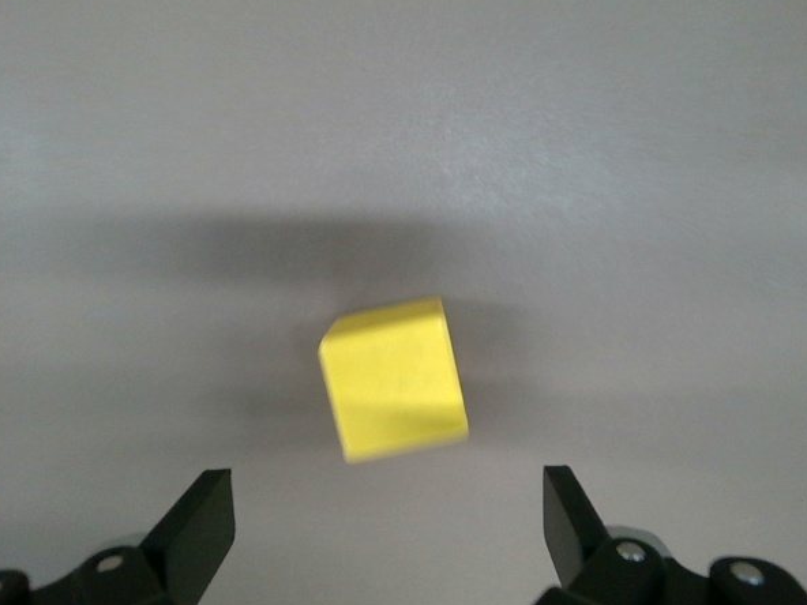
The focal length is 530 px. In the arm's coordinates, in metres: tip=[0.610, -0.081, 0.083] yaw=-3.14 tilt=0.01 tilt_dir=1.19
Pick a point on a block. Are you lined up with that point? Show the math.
Block: at (394, 378)
Going straight down, the gripper lands at: (393, 435)
Error right in the image ~ 0.001 m
Error up in the image ~ 0.022 m
Image right, in the arm's axes = (cos(yaw), sin(yaw)) = (cos(-3.14), sin(-3.14)) = (-1.000, -0.002)
Image up, in the arm's axes = (-sin(yaw), cos(yaw)) = (0.002, -1.000)
Move = error right * image right + error up * image up = 0.001 * (-1.000, -0.002) + 0.022 * (0.002, -1.000) = (-0.001, -0.022) m
New position = tip + move = (0.610, -0.081) + (-0.001, -0.022) = (0.609, -0.103) m
Distance to move = sqrt((-0.001)**2 + (-0.022)**2) = 0.022 m
Lined up (within 0.02 m)? 0.022 >= 0.02, so no
